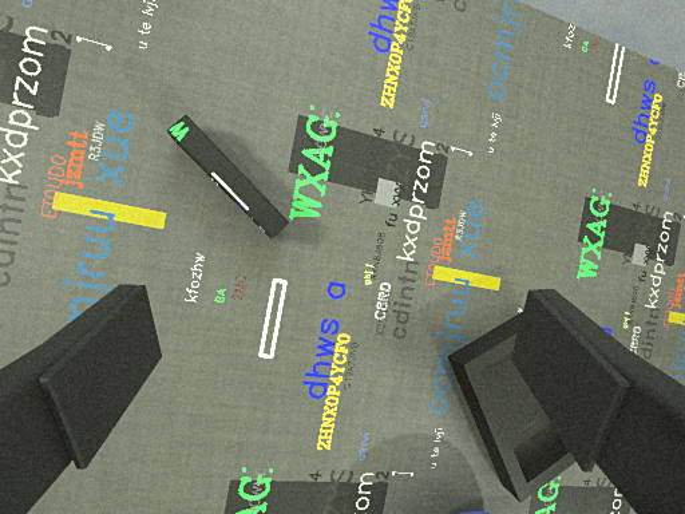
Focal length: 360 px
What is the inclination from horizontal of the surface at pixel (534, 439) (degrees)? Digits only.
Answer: 0
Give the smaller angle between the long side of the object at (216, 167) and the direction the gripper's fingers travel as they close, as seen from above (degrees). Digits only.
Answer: 45
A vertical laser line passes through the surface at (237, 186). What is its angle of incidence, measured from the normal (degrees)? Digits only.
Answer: 1
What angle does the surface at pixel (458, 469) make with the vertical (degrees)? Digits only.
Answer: 90
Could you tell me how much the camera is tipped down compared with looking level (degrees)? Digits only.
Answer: 75
